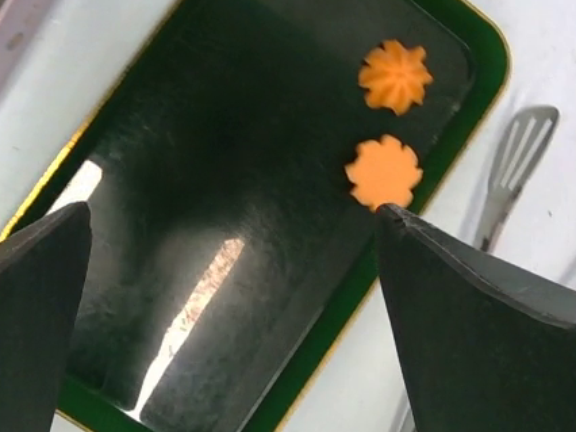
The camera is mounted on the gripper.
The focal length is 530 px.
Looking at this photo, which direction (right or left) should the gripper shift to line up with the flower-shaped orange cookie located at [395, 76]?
right
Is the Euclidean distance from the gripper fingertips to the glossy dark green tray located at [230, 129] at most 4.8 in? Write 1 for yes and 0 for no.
0
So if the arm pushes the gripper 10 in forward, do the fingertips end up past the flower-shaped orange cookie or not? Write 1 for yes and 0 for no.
1
